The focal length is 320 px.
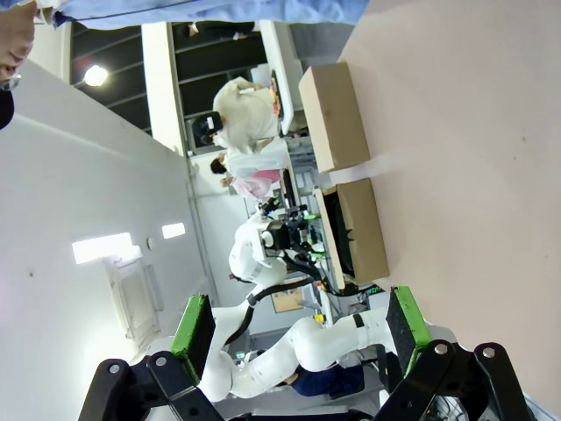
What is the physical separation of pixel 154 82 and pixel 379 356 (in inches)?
232.86

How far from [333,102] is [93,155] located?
2.683 metres

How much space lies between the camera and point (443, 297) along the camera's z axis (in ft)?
1.567

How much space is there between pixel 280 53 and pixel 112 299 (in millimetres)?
2313

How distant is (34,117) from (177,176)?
372.6 cm

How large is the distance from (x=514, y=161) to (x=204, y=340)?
1.056ft

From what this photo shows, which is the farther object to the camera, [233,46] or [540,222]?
[233,46]

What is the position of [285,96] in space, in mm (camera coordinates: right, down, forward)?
(27, -720, 1809)

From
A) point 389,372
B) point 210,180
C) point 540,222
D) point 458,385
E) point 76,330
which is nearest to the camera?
point 458,385

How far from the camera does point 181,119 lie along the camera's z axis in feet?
19.040

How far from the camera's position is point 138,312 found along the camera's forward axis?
111.62 inches

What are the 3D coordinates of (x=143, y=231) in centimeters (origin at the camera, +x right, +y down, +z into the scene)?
(-158.3, 16.6, 346.0)

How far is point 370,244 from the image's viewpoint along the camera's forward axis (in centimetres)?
72.2

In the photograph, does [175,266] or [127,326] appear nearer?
[127,326]

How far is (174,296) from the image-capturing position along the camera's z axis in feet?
12.939

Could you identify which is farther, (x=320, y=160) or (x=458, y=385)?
(x=320, y=160)

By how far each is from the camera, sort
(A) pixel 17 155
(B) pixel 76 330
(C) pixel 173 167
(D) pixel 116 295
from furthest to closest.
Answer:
(C) pixel 173 167
(D) pixel 116 295
(B) pixel 76 330
(A) pixel 17 155

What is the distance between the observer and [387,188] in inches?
25.08

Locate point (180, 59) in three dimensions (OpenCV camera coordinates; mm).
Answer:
(-2155, -3388, 6055)

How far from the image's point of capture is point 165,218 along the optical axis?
433.4 centimetres

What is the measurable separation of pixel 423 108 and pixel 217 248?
5.821 metres

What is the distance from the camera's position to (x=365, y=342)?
903 mm

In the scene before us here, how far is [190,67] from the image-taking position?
6.099 metres
